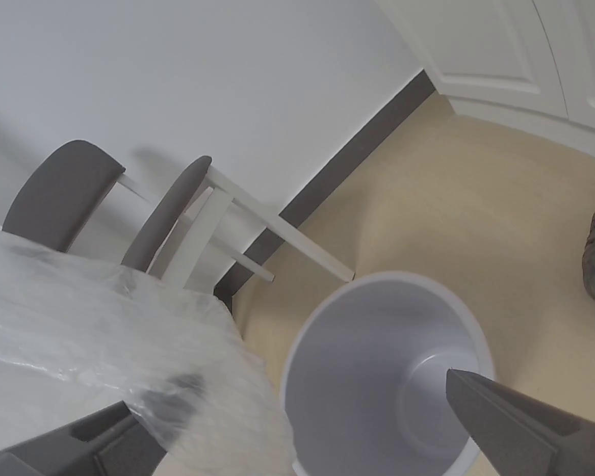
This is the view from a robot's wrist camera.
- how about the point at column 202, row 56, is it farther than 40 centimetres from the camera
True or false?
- True.
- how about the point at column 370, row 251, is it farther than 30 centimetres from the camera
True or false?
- True.
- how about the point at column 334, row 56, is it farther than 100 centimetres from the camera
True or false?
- False.
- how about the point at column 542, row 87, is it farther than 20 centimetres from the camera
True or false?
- True.
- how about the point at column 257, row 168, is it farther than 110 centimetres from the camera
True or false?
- False.
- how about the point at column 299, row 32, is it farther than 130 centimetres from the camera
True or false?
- False.
